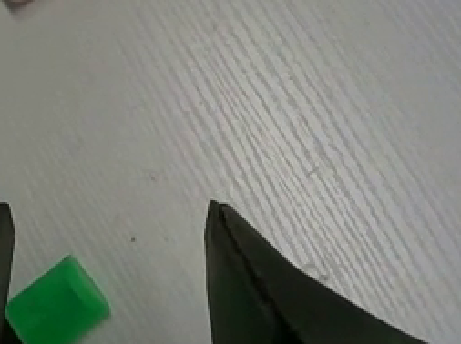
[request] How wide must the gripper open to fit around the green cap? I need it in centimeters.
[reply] 3 cm
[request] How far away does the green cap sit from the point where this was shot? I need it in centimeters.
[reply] Looks like 26 cm.
